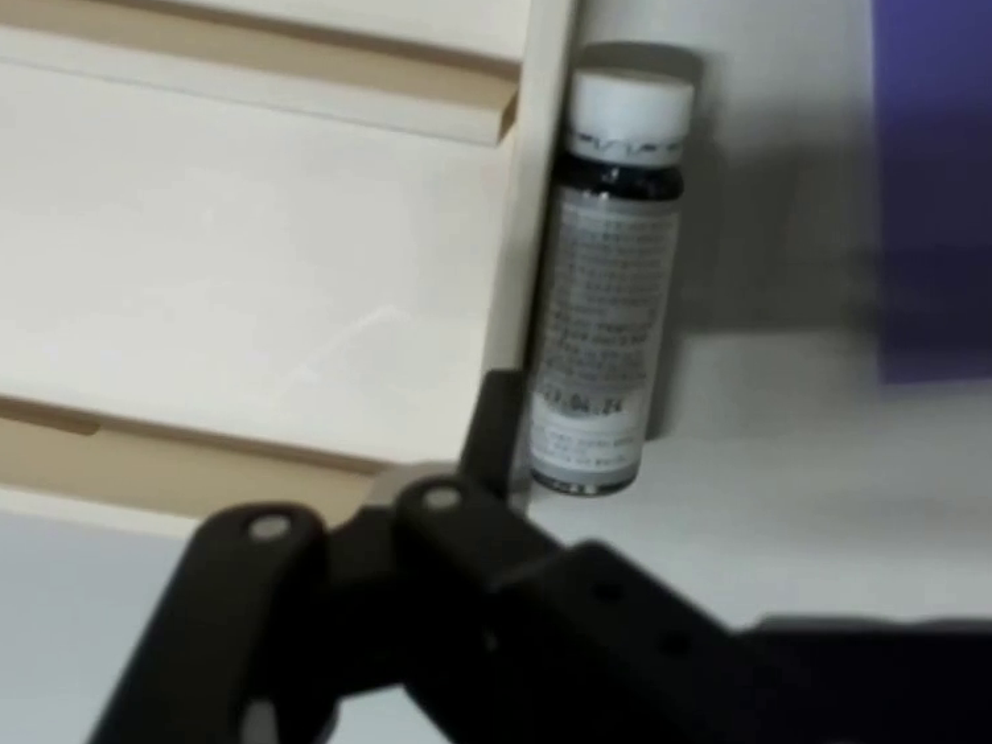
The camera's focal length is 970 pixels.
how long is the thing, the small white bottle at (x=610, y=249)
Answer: 8 centimeters
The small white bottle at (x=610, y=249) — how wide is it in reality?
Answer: 2 centimeters
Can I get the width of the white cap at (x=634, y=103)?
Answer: 2 centimeters
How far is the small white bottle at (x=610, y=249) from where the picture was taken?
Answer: 17 centimeters
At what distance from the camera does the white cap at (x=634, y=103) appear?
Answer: 16 centimeters
